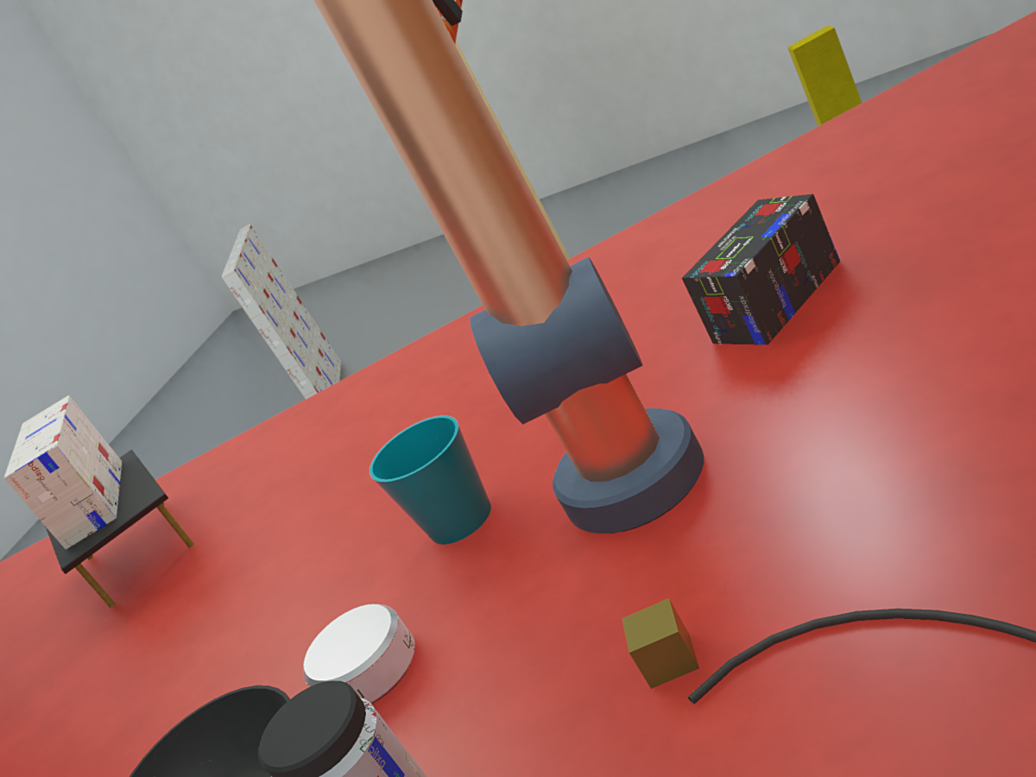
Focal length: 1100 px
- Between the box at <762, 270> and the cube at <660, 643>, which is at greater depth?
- the box
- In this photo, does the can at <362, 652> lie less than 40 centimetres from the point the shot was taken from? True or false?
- false
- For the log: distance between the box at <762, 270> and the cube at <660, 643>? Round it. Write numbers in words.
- forty-one centimetres
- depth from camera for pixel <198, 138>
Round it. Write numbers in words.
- four hundred sixty-four centimetres
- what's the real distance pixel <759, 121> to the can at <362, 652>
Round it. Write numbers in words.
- three hundred thirty-seven centimetres
